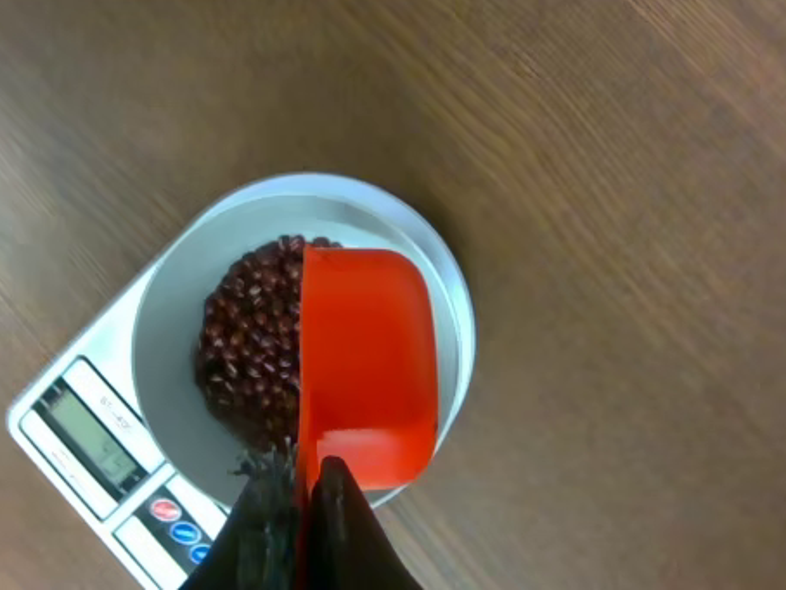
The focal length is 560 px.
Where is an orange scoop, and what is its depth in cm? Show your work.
Location: (369, 333)
Endpoints: (301, 369), (436, 371)
Apparent size = sqrt((436 - 301)**2 + (371 - 369)**2) = 135 px
Physical size ~ 2.6 cm
Distance from the camera = focal length * physical size / apparent size = 560 * 2.6 / 135 = 10.8 cm
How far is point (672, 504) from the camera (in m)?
0.27
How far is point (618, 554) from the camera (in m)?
0.27
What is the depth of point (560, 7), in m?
0.28
